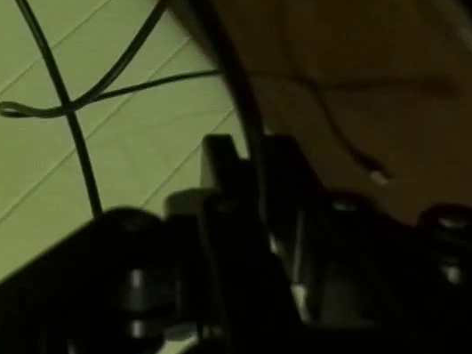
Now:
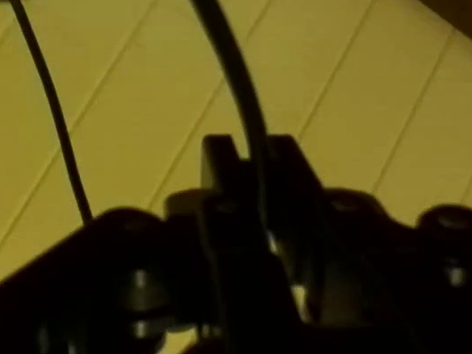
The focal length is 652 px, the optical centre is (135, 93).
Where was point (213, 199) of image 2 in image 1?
on the gripper
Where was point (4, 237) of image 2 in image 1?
out of view
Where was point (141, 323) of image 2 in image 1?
on the gripper
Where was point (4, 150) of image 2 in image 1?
out of view
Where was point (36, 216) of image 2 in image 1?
out of view
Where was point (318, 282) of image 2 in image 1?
on the gripper
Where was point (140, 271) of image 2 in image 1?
on the gripper
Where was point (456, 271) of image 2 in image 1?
on the gripper
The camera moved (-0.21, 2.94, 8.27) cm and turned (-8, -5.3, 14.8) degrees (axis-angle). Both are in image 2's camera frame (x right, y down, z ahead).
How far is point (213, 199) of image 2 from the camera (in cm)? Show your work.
Match in image 1: it moves with the camera, so can't triangulate
Estimated depth ≈ 13.2 cm
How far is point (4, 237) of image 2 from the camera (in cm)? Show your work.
Match in image 1: out of view, so can't triangulate
Estimated depth ≈ 46.7 cm
